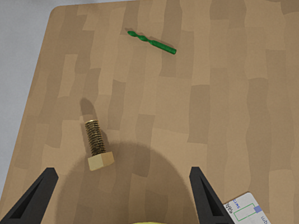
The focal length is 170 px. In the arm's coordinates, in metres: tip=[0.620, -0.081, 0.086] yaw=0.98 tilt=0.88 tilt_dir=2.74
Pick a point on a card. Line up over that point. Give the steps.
Card: at (252, 221)
Where the gripper would land if it went straight down: (156, 160)
Offset right in the picture: about 0.108 m
Offset up in the picture: about -0.065 m
Picture right, in the arm's axes = (cos(yaw), sin(yaw)) = (cos(0.98), sin(0.98)) = (0.557, 0.830)
Picture up, in the arm's axes = (-sin(yaw), cos(yaw)) = (-0.830, 0.557)
Move = offset right * picture right + offset up * picture up = 0.108 * (0.557, 0.830) + (-0.065) * (-0.830, 0.557) = (0.114, 0.053) m
Target = tip + move = (0.620, -0.081) + (0.114, 0.053) = (0.734, -0.028) m
Distance to move = sqrt(0.114^2 + 0.053^2) = 0.126 m
Already lined up (within 0.02 m)? 0.126 >= 0.02, so no
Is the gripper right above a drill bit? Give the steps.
Drill bit: at (153, 42)
Where the gripper would land if it went straight down: (156, 160)
Offset right in the picture: about -0.001 m
Offset up in the picture: about 0.174 m
Picture right, in the arm's axes = (cos(yaw), sin(yaw)) = (cos(0.98), sin(0.98)) = (0.557, 0.830)
Picture up, in the arm's axes = (-sin(yaw), cos(yaw)) = (-0.830, 0.557)
Move = offset right * picture right + offset up * picture up = -0.001 * (0.557, 0.830) + 0.174 * (-0.830, 0.557) = (-0.145, 0.096) m
Target = tip + move = (0.620, -0.081) + (-0.145, 0.096) = (0.475, 0.015) m
Distance to move = sqrt((-0.145)^2 + 0.096^2) = 0.174 m
Lined up (within 0.02 m)? 0.174 >= 0.02, so no
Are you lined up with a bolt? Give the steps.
Bolt: at (97, 146)
Where the gripper would land if it went straight down: (156, 160)
Offset right in the picture: about -0.074 m
Offset up in the picture: about 0.018 m
Picture right, in the arm's axes = (cos(yaw), sin(yaw)) = (cos(0.98), sin(0.98)) = (0.557, 0.830)
Picture up, in the arm's axes = (-sin(yaw), cos(yaw)) = (-0.830, 0.557)
Move = offset right * picture right + offset up * picture up = -0.074 * (0.557, 0.830) + 0.018 * (-0.830, 0.557) = (-0.056, -0.051) m
Target = tip + move = (0.620, -0.081) + (-0.056, -0.051) = (0.564, -0.132) m
Distance to move = sqrt((-0.056)^2 + (-0.051)^2) = 0.076 m
Lined up (within 0.02 m)? 0.076 >= 0.02, so no
